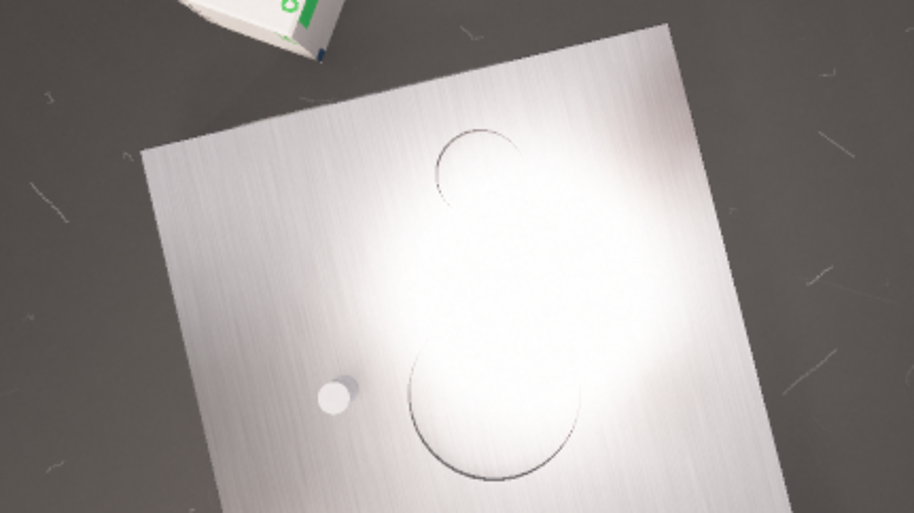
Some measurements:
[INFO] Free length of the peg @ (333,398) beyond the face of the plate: 0.5 inches
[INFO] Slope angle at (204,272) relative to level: 0 deg
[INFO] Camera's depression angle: 86 deg
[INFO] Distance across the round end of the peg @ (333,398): 0.3 inches
